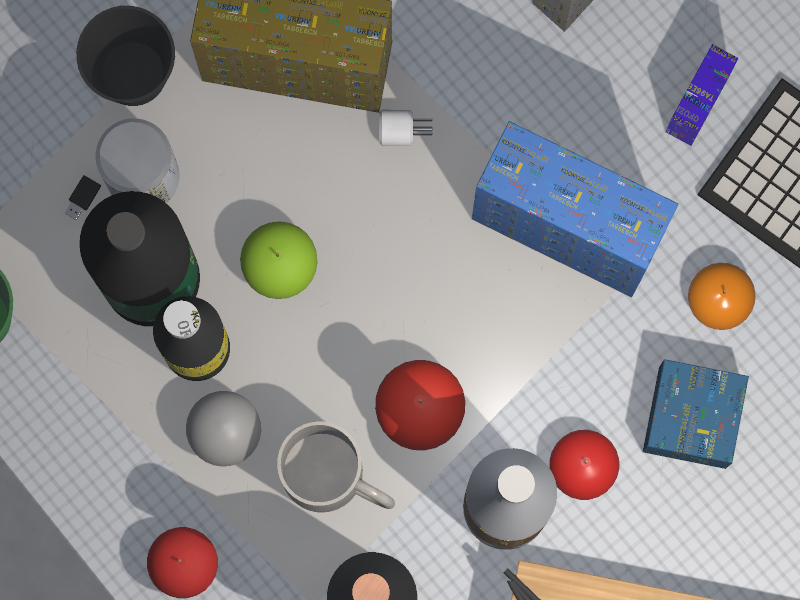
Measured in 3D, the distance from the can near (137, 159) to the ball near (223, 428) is 25 centimeters.
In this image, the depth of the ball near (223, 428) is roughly 319 centimeters.
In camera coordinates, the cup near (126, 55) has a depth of 330 centimeters.
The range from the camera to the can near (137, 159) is 317 centimeters.
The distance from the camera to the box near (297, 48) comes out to 311 centimeters.
